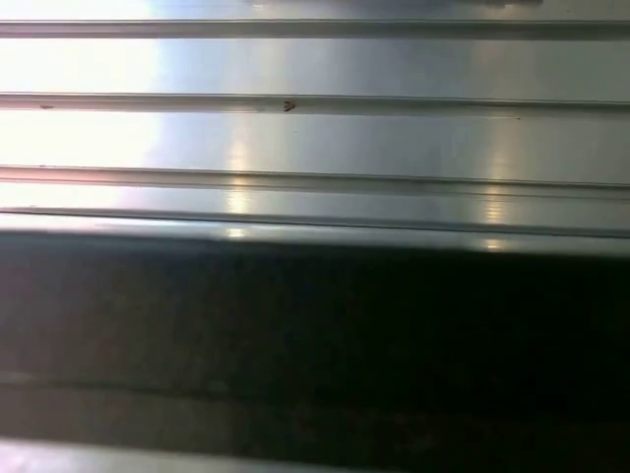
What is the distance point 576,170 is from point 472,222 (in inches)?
2.22

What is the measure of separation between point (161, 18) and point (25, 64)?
8.0cm

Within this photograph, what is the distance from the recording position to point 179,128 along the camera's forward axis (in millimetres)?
207

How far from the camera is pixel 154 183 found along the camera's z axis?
0.686 ft

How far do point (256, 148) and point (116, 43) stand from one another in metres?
0.10

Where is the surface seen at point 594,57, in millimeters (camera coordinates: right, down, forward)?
(139, -90, 190)

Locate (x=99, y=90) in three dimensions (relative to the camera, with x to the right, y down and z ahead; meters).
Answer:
(-0.114, -0.081, 0.208)

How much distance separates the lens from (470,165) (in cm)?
19.6

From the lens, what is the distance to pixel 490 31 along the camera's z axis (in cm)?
19.3

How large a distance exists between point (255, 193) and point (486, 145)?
0.12 metres

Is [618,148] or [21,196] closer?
[618,148]

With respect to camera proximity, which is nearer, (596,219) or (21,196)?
(596,219)

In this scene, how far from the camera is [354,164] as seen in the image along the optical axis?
0.657 ft

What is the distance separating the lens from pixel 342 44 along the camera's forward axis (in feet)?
0.65

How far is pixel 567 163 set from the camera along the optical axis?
7.58 inches

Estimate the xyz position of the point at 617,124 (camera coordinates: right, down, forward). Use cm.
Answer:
(15.1, -5.7, 19.1)

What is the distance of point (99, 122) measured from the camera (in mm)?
210

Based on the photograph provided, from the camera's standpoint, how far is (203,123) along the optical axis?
206 millimetres

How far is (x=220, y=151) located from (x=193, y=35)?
0.06 meters
